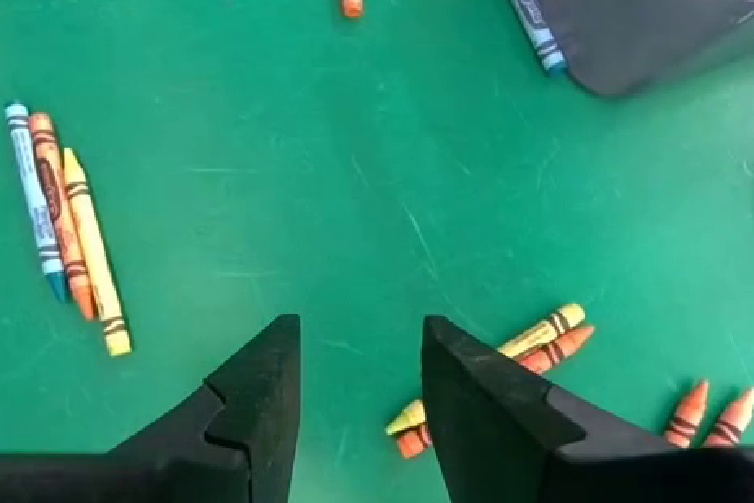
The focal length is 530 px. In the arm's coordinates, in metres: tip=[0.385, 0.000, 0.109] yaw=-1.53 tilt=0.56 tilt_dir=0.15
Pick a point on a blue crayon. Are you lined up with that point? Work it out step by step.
Blue crayon: at (15, 111)
Going straight down, the gripper lands at: (366, 351)
Offset right in the image ≈ -0.151 m
Offset up in the image ≈ 0.102 m
Image right, in the arm's axes = (cos(yaw), sin(yaw)) = (cos(-1.53), sin(-1.53)) = (0.041, -0.999)
Image up, in the arm's axes = (-sin(yaw), cos(yaw)) = (0.999, 0.041)
Move = offset right × image right + offset up × image up = -0.151 × (0.041, -0.999) + 0.102 × (0.999, 0.041) = (0.096, 0.155) m
Target = tip + move = (0.385, 0.000) + (0.096, 0.155) = (0.481, 0.155) m
Distance to move = √(0.096² + 0.155²) = 0.182 m
Lined up (within 0.02 m)? 0.182 ≥ 0.02, so no
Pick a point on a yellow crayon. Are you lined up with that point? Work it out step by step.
Yellow crayon: at (108, 305)
Going straight down, the gripper lands at: (366, 351)
Offset right in the image ≈ -0.104 m
Offset up in the image ≈ 0.018 m
Image right, in the arm's axes = (cos(yaw), sin(yaw)) = (cos(-1.53), sin(-1.53)) = (0.041, -0.999)
Image up, in the arm's axes = (-sin(yaw), cos(yaw)) = (0.999, 0.041)
Move = offset right × image right + offset up × image up = -0.104 × (0.041, -0.999) + 0.018 × (0.999, 0.041) = (0.014, 0.105) m
Target = tip + move = (0.385, 0.000) + (0.014, 0.105) = (0.399, 0.105) m
Distance to move = √(0.014² + 0.105²) = 0.106 m
Lined up (within 0.02 m)? 0.106 ≥ 0.02, so no
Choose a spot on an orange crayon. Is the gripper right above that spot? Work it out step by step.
Orange crayon: at (688, 415)
Going straight down, the gripper lands at: (366, 351)
Offset right in the image ≈ 0.125 m
Offset up in the image ≈ -0.026 m
Image right, in the arm's axes = (cos(yaw), sin(yaw)) = (cos(-1.53), sin(-1.53)) = (0.041, -0.999)
Image up, in the arm's axes = (-sin(yaw), cos(yaw)) = (0.999, 0.041)
Move = offset right × image right + offset up × image up = 0.125 × (0.041, -0.999) + (-0.026) × (0.999, 0.041) = (-0.021, -0.126) m
Target = tip + move = (0.385, 0.000) + (-0.021, -0.126) = (0.364, -0.126) m
Distance to move = √((-0.021)² + (-0.126)²) = 0.128 m
Lined up (within 0.02 m)? 0.128 ≥ 0.02, so no
